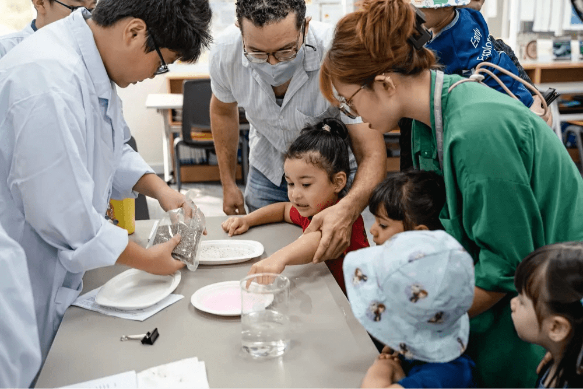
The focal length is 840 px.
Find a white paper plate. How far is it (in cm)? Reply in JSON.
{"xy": [136, 289], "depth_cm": 205.5}
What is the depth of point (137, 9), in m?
1.882
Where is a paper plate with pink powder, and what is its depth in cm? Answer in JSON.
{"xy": [222, 298], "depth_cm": 200.9}
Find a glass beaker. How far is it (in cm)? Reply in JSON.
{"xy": [264, 315], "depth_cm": 181.4}
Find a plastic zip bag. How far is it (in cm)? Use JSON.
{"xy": [185, 231], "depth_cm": 219.0}
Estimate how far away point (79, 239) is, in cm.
185.5
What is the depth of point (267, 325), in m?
1.807
